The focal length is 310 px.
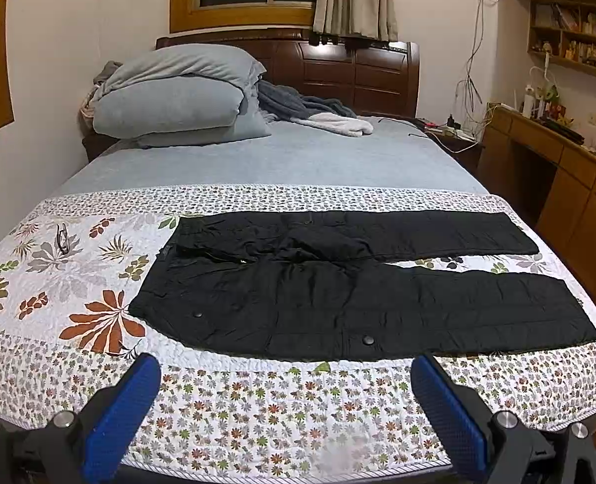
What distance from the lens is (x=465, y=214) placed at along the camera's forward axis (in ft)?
2.630

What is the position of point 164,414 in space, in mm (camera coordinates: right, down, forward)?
(-174, 222, 320)

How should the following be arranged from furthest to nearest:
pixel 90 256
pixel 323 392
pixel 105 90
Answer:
pixel 105 90
pixel 90 256
pixel 323 392

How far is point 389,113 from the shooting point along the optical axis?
1935 mm

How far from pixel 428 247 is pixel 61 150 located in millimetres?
2079

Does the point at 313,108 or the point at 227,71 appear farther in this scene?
the point at 313,108

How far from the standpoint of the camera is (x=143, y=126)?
1.150 metres

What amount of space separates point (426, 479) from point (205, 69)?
1482mm

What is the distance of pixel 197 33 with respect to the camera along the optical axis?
1.688 meters

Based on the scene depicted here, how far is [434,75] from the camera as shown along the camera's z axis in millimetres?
1897

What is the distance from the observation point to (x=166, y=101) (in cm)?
111.3

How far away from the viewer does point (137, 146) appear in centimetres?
127.2

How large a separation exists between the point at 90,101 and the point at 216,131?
125.8cm

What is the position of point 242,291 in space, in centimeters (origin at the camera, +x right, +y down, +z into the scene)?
(-9.5, 8.6, 51.4)

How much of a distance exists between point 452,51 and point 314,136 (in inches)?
61.03

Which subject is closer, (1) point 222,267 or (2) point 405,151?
(1) point 222,267

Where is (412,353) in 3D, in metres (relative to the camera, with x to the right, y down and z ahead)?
(0.178, 0.168, 0.419)

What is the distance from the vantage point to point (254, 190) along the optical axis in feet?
2.939

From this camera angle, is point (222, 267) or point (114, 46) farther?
point (114, 46)

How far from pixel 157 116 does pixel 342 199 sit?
88.3cm

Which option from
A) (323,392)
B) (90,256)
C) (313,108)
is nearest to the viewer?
(323,392)

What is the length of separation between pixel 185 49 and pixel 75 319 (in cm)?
125.6

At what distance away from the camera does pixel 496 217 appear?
800 millimetres
